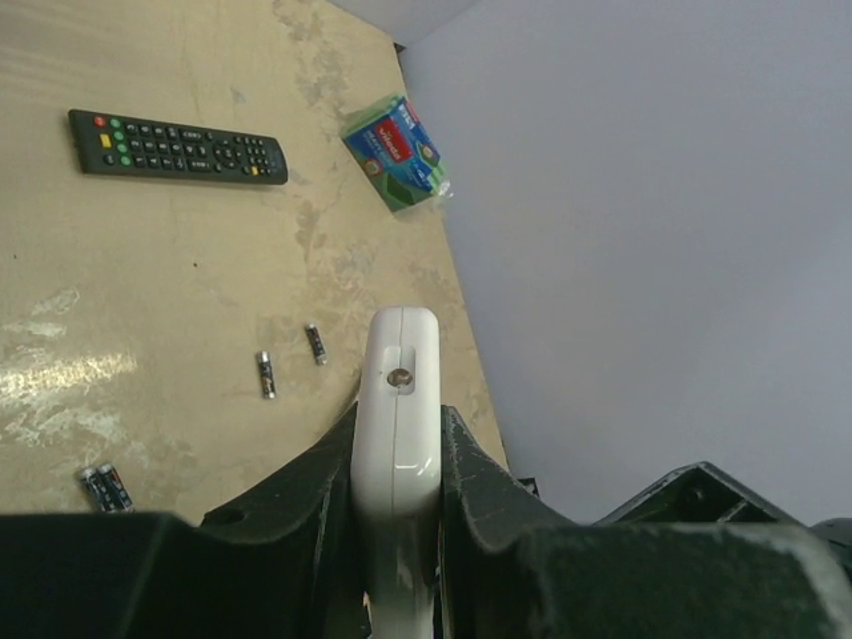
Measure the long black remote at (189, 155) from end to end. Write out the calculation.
True size ≈ 18.0 cm
Edges: (75, 140), (286, 169)
Size in pixels = sqrt((286 - 75)^2 + (169 - 140)^2) = 213 px
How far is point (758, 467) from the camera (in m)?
0.655
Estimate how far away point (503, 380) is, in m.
0.826
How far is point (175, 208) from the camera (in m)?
0.433
